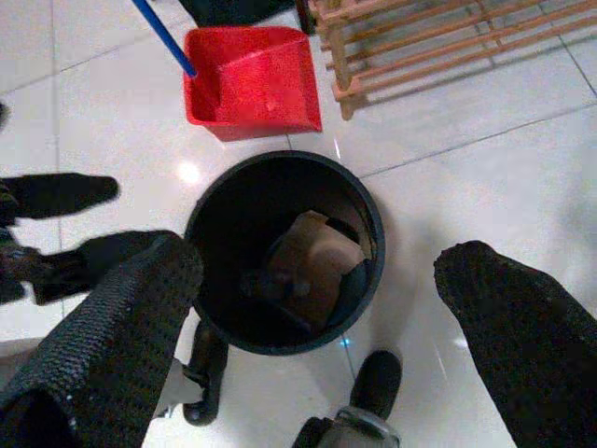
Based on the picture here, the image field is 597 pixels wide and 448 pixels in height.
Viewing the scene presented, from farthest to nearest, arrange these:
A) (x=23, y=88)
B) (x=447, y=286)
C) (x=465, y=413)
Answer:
1. (x=23, y=88)
2. (x=465, y=413)
3. (x=447, y=286)

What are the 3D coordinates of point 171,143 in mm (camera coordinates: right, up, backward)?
(-264, 159, -791)

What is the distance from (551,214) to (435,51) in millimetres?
347

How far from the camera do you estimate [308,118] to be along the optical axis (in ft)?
2.460

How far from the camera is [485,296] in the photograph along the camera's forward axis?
0.082 meters

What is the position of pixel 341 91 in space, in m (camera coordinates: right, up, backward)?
(0.081, 0.232, -0.681)

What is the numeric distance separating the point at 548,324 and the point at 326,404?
0.618 m

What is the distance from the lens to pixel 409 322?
619 mm

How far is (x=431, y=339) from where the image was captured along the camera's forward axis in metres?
0.608

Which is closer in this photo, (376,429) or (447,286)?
(447,286)

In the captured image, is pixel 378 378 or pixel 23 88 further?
pixel 23 88

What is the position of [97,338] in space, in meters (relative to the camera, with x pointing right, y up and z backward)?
(-0.032, -0.019, -0.060)

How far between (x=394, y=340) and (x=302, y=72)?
53.2 cm

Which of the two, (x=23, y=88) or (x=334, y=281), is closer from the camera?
(x=334, y=281)

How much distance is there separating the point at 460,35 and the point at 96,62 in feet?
2.645

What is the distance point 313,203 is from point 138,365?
567mm

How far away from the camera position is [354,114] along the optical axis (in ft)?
2.348

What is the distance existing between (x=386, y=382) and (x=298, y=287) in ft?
0.652

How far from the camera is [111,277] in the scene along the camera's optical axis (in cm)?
7.3

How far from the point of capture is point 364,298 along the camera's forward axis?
1.380ft

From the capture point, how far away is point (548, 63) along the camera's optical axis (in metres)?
0.656

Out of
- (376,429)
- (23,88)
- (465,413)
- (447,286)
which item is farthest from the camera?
(23,88)

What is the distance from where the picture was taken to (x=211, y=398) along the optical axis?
2.019 ft
